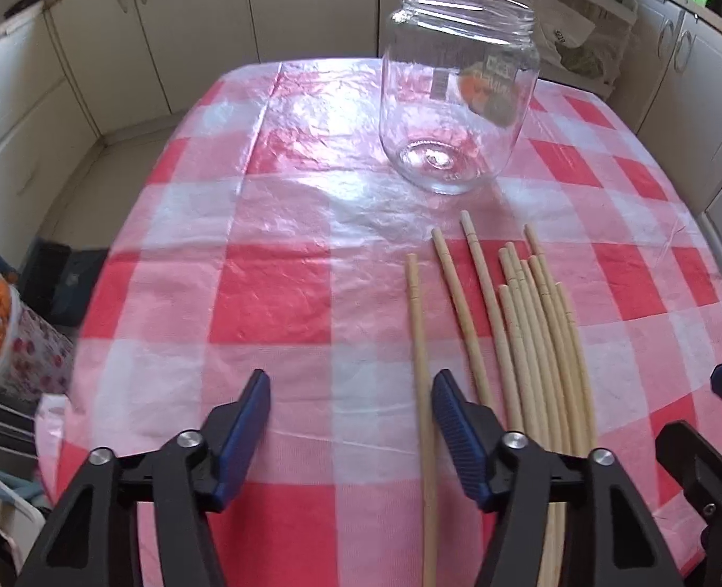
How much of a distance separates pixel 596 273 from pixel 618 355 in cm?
5.3

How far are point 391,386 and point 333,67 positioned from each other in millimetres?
314

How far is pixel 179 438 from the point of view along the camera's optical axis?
0.229ft

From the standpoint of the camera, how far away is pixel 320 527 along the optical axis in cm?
9.7

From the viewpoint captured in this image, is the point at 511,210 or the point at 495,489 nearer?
the point at 495,489

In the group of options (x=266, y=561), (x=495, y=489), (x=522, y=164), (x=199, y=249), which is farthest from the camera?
(x=522, y=164)

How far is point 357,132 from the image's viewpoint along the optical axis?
217mm

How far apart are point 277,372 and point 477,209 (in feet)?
0.469

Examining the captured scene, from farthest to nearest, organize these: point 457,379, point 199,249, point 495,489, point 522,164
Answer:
point 522,164 > point 199,249 > point 457,379 > point 495,489

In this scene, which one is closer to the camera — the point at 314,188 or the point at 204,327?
the point at 204,327

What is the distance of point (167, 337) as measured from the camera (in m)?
0.132

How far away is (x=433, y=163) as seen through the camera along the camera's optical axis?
0.560 ft

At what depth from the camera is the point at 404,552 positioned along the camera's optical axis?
92 mm

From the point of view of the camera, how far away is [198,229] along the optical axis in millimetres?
166

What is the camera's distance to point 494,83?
0.394 ft

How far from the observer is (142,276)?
148mm

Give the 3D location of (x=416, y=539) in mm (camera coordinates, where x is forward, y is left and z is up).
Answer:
(95, -22, -92)

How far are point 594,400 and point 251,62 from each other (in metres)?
1.136

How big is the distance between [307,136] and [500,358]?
19.1cm

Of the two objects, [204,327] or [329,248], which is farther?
[329,248]

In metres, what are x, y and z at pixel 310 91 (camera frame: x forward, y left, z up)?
(0.250, 0.044, 0.182)

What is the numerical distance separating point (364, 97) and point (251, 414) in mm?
261

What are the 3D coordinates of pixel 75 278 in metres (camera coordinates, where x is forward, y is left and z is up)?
(0.598, 0.739, 0.038)
